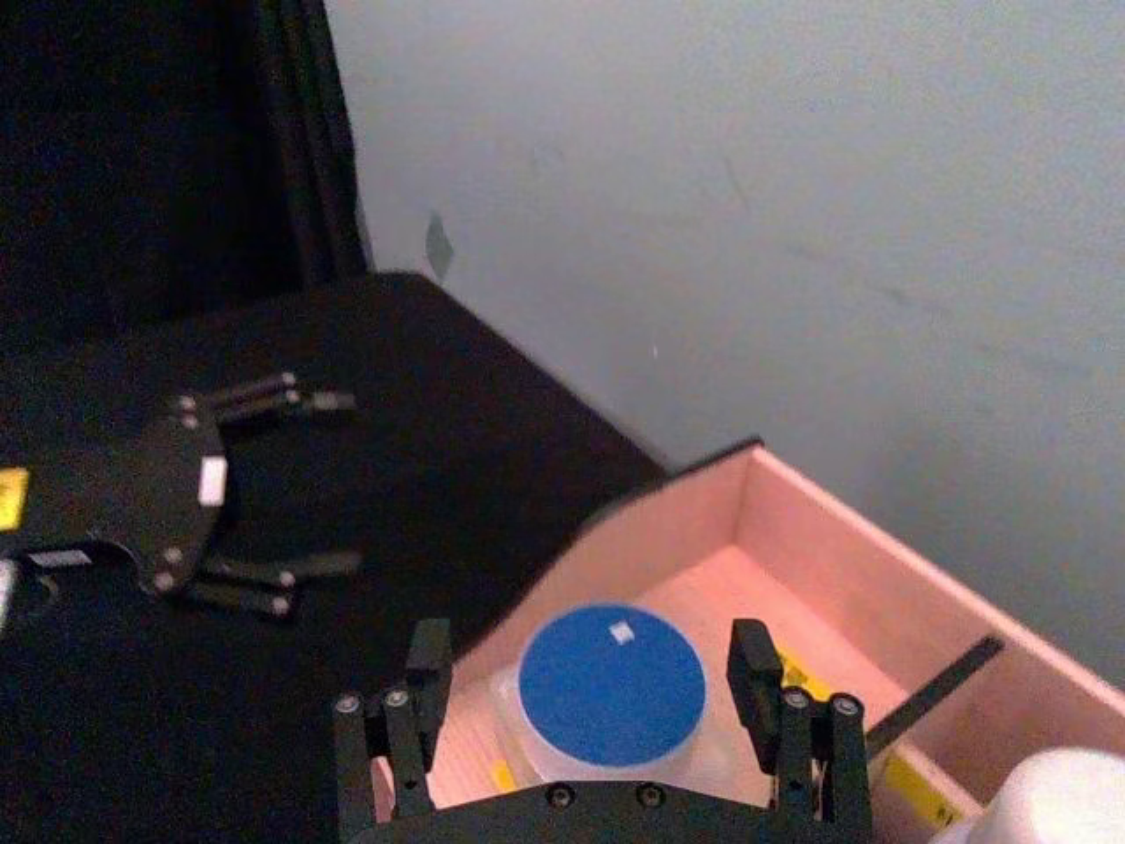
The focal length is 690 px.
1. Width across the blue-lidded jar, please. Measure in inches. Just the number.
2.0
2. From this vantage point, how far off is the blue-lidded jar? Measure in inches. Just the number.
7.5
